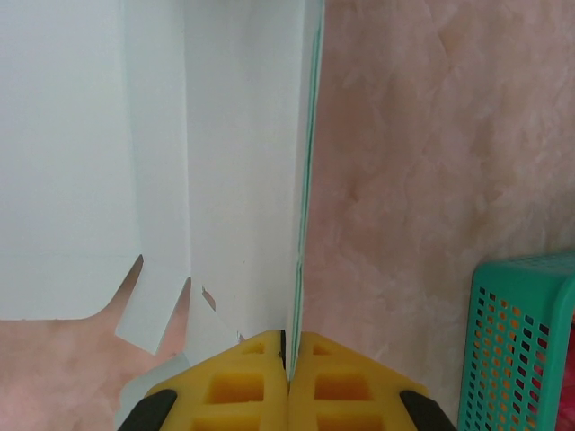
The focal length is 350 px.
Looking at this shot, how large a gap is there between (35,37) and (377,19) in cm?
21.4

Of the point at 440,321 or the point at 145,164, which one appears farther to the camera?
the point at 440,321

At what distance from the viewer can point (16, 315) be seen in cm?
19.6

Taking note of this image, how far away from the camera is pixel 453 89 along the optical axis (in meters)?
0.285

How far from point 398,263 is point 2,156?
27.9 cm

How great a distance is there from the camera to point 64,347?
0.227m

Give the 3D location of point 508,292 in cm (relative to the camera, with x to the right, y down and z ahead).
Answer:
(17.5, 5.8, 27.8)

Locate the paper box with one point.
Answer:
(225, 180)

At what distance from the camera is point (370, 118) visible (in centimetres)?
26.7

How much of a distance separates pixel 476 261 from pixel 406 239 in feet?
0.279

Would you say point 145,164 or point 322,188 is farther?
point 322,188

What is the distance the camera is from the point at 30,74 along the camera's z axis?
0.179 m

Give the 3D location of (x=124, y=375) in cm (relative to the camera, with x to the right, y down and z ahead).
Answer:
(-11.3, 10.9, 24.3)

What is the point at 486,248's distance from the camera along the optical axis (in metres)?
0.329

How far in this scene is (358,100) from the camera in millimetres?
261

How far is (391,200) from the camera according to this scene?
0.938 feet

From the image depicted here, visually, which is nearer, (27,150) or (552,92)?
(27,150)
